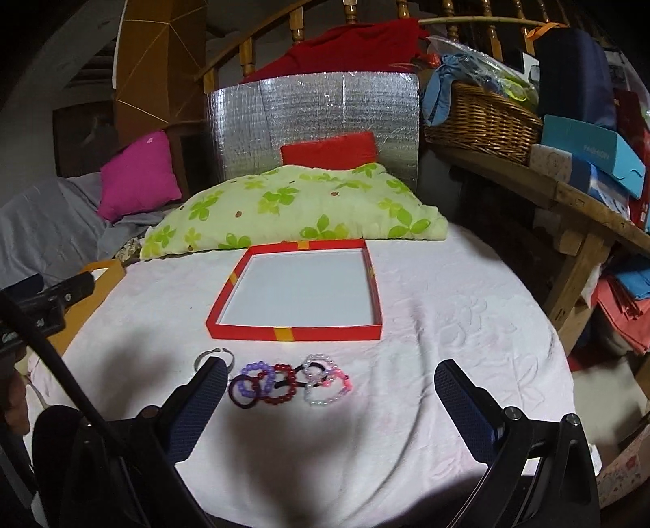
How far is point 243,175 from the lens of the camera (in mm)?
1101

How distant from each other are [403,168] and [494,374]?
0.97 m

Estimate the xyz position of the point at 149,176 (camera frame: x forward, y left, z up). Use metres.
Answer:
(0.719, 0.704, 0.428)

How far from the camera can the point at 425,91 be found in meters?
0.53

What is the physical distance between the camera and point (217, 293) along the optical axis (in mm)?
468

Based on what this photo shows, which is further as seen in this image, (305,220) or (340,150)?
(340,150)

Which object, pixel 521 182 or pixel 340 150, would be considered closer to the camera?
pixel 521 182

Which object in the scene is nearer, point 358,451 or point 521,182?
point 358,451

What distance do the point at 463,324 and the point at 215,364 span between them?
379 millimetres

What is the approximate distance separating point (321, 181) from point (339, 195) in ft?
0.50

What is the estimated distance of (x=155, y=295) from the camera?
46.7 cm

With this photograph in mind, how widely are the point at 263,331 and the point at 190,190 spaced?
3.319 ft

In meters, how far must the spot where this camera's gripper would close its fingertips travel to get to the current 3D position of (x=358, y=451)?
0.17

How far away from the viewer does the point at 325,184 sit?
2.179 ft

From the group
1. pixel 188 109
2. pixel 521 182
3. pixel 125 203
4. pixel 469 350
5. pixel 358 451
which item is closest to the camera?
pixel 358 451

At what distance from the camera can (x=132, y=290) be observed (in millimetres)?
492

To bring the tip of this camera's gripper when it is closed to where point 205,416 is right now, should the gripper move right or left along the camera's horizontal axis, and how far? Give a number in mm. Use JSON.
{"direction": "left", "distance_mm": 50}

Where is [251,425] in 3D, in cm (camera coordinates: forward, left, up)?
(25.1, 9.2, -16.4)

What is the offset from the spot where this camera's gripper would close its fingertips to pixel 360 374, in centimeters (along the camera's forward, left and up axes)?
(17.3, -3.8, -7.6)

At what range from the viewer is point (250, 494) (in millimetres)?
182

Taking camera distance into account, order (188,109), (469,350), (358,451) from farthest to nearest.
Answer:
(188,109) > (469,350) > (358,451)

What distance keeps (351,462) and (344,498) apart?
0.142ft

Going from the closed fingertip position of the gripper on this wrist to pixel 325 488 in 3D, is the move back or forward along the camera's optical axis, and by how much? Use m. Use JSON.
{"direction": "forward", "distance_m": 0.064}

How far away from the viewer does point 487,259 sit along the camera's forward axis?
53.5 cm

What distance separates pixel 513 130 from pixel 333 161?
2.353 ft

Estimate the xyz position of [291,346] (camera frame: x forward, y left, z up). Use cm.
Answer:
(34.7, 5.3, -8.5)

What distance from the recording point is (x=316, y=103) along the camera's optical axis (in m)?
0.88
